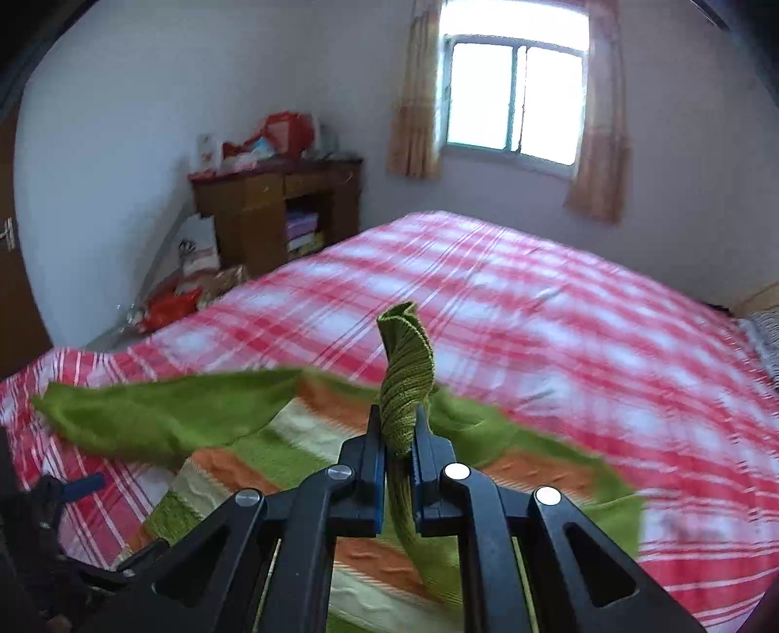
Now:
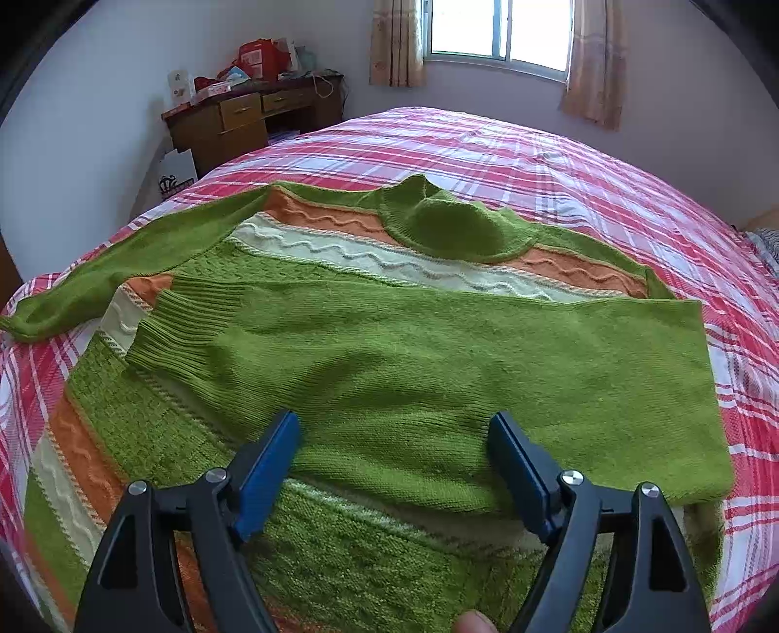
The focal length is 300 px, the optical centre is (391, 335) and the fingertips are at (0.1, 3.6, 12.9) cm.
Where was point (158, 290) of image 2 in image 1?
[218, 467]
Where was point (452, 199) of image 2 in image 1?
[450, 400]
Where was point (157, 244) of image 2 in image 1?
[203, 402]
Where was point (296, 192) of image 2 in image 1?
[321, 382]
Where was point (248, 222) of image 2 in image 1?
[284, 410]
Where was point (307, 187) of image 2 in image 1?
[330, 374]
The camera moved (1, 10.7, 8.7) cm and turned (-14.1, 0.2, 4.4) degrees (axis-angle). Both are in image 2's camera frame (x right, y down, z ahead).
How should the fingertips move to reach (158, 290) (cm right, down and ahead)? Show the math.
Same point in image 1: (218, 467)
Lens distortion: too large to triangulate
Estimated depth ≈ 15.5 cm
Right of the camera ≈ -15.8 cm
Down from the camera ≈ -3.0 cm
From the fingertips = (right, down, depth) − fingertips = (-15.8, -3.0, 15.5) − (0.1, 3.6, 12.9) = (-15.9, -6.6, 2.6) cm
Between the fingers? no
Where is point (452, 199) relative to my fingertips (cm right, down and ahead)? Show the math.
Same point in image 1: (450, 400)
Lens distortion: too large to triangulate
Estimated depth ≈ 24.1 cm
Right of the camera ≈ 5.3 cm
Down from the camera ≈ -12.0 cm
From the fingertips = (right, down, depth) − fingertips = (5.3, -12.0, 24.1) − (0.1, 3.6, 12.9) = (5.2, -15.6, 11.2) cm
Between the fingers? no
